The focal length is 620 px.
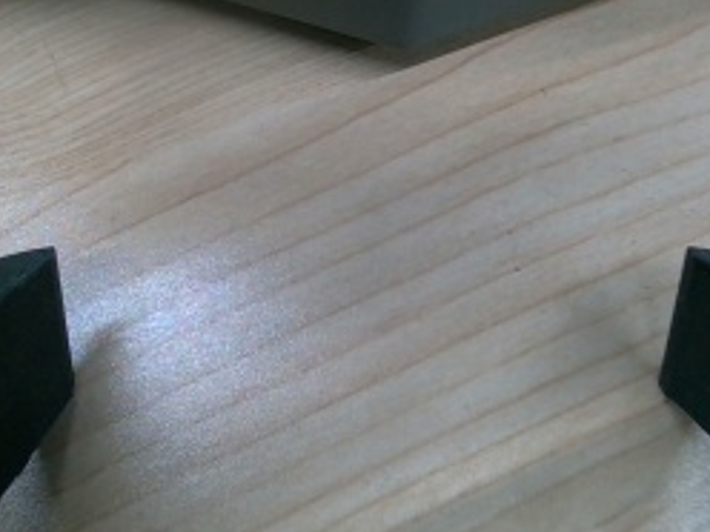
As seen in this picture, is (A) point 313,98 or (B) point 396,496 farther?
(A) point 313,98

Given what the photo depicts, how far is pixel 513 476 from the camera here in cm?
9.5

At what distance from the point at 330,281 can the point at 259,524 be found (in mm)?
39

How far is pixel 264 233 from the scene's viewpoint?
108 mm

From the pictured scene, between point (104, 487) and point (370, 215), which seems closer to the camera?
point (104, 487)

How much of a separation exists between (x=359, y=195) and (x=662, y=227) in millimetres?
54

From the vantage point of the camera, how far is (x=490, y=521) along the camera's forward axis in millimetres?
92

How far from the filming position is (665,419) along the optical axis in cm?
10.0

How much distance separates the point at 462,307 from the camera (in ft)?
0.35

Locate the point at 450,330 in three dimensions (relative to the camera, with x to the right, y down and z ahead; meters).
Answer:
(0.015, 0.010, 0.104)

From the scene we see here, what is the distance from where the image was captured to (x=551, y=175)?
0.12 meters

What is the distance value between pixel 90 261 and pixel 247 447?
0.04m

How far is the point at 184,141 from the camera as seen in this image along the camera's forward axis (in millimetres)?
114

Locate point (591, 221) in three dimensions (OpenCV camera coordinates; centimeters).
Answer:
(4.2, -0.8, 11.4)

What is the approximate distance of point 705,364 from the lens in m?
0.08

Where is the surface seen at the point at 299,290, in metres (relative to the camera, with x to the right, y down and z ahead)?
(-0.010, 0.004, 0.104)

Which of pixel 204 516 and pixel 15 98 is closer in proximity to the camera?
pixel 204 516

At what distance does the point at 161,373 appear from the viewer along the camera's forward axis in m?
0.10

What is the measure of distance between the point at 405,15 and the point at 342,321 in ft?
0.17

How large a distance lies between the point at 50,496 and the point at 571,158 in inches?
4.13

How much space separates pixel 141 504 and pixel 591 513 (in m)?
0.07
